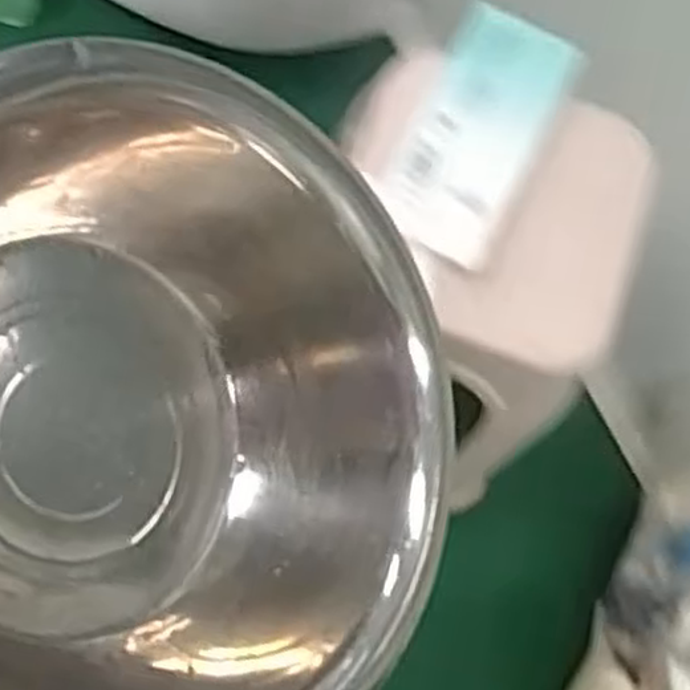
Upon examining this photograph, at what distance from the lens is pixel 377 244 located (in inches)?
24.88

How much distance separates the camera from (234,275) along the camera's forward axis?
643mm

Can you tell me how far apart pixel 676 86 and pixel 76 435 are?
0.785 m

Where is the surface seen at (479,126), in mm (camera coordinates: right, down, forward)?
(124, -208, 990)

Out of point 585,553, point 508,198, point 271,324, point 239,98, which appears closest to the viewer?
point 239,98

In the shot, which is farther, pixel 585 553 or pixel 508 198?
pixel 585 553

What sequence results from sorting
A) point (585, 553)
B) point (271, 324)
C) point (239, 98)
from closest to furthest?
point (239, 98) → point (271, 324) → point (585, 553)

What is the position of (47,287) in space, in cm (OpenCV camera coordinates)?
(-20.3, -3.9, 64.2)

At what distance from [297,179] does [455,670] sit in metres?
0.982

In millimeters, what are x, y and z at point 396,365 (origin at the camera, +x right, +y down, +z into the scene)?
(31, 15, 645)

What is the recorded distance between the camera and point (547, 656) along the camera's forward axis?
1.367 m

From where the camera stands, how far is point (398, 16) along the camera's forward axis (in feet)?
4.882

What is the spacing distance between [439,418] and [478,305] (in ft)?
0.989

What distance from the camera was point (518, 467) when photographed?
148.5 cm

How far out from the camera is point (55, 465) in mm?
628

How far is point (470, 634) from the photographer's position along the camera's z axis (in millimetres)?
1410

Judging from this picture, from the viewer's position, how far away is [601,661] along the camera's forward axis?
117.8 cm

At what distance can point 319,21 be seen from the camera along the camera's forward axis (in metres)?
1.511

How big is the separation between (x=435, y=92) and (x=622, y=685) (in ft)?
2.285

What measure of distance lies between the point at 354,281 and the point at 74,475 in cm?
22.6

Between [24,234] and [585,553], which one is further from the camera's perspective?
[585,553]

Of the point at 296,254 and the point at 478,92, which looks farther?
the point at 478,92

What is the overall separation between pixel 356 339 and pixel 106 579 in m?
0.230
